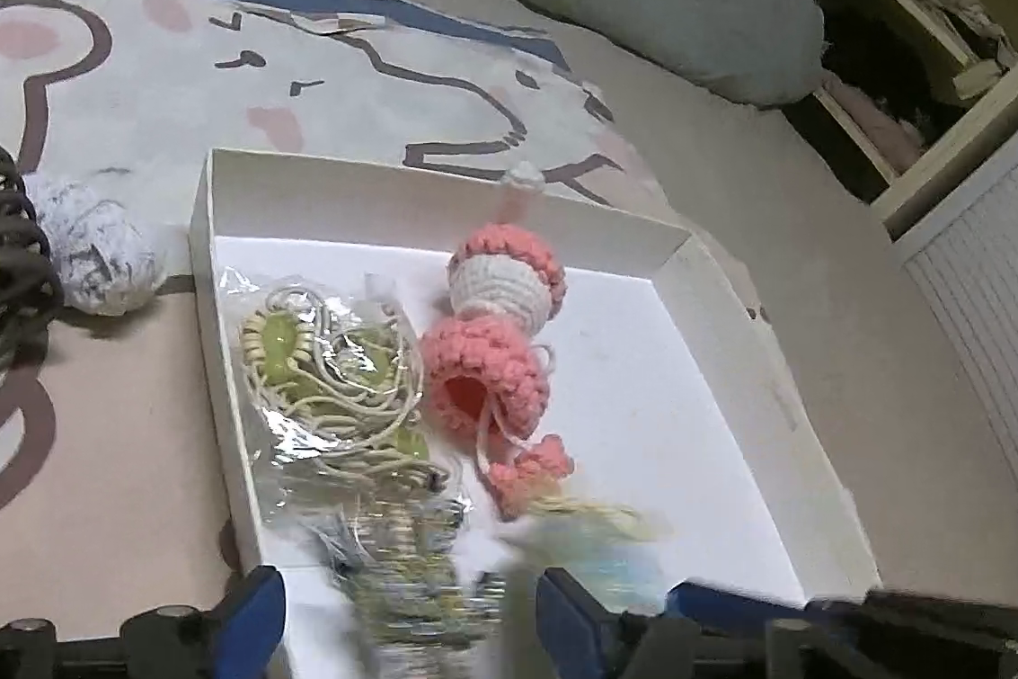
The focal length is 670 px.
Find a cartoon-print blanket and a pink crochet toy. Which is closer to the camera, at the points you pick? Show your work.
Cartoon-print blanket: pixel (60, 489), depth ≈ 20.3 cm
Pink crochet toy: pixel (484, 371), depth ≈ 25.1 cm
Comparison: 20.3 < 25.1
Closer to the camera: cartoon-print blanket
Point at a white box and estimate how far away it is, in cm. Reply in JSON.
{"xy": [679, 415], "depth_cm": 37.1}
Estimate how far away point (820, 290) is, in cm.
63.0
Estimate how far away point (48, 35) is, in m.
0.303
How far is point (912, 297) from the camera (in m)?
0.824
